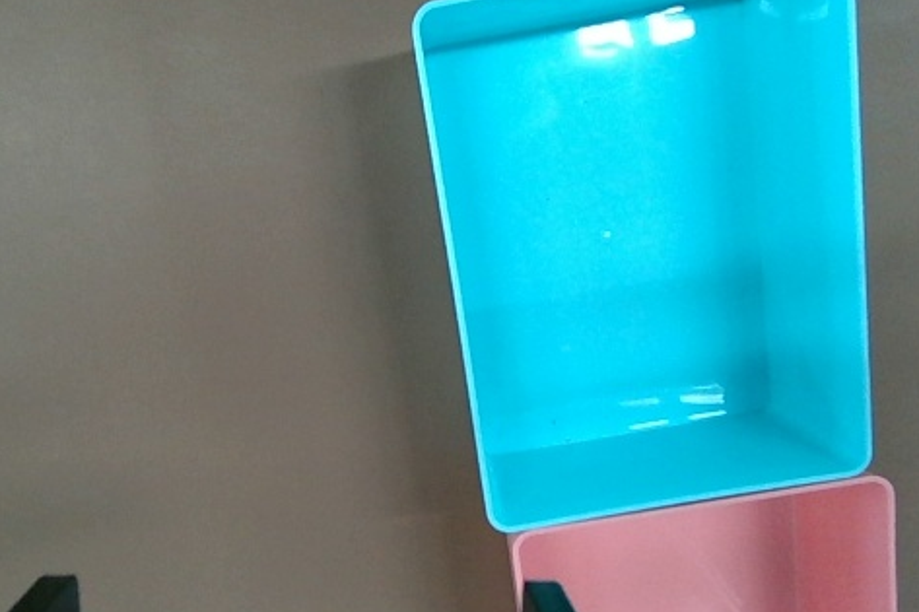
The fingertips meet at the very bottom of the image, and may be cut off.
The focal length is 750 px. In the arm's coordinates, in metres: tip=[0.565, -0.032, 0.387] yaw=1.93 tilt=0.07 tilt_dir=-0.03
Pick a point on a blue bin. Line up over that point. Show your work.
Blue bin: at (646, 241)
Spot straight below the gripper: (351, 310)
Offset right in the image ≈ 0.211 m
Offset up in the image ≈ 0.047 m
Image right, in the arm's axes = (cos(yaw), sin(yaw)) = (cos(1.93), sin(1.93)) = (-0.352, 0.936)
Image up, in the arm's axes = (-sin(yaw), cos(yaw)) = (-0.936, -0.352)
Move = offset right × image right + offset up × image up = 0.211 × (-0.352, 0.936) + 0.047 × (-0.936, -0.352) = (-0.118, 0.181) m
Goal = tip + move = (0.565, -0.032) + (-0.118, 0.181) = (0.447, 0.149) m
Length of the move = √((-0.118)² + 0.181²) = 0.216 m
Already lined up (within 0.02 m)? 0.216 ≥ 0.02, so no
